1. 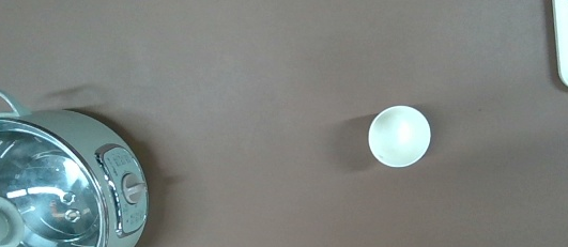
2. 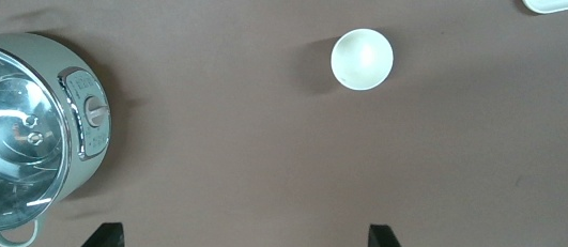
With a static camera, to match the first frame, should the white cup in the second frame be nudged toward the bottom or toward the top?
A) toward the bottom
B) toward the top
A
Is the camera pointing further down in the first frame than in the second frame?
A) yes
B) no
B
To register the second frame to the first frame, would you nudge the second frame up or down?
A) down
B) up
A
